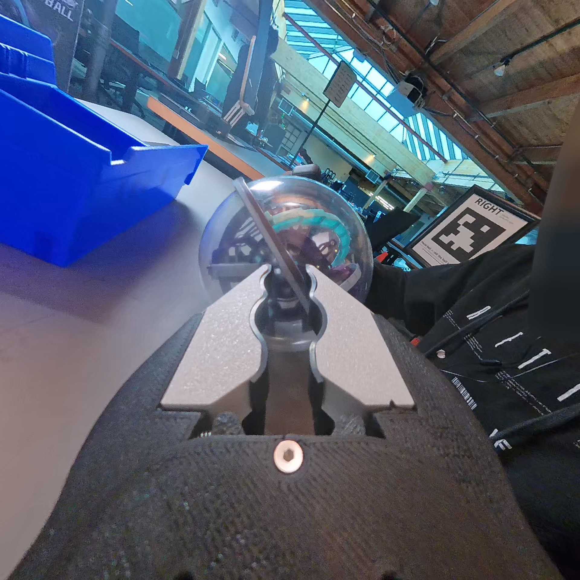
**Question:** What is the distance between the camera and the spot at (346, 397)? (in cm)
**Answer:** 6.6 centimeters

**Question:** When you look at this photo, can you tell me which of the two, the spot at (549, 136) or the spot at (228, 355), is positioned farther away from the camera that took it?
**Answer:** the spot at (549, 136)

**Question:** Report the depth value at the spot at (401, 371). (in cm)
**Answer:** 7.3 centimeters

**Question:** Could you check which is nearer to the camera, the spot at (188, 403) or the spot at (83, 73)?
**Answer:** the spot at (188, 403)

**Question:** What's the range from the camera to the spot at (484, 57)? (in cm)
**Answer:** 346.7 centimeters

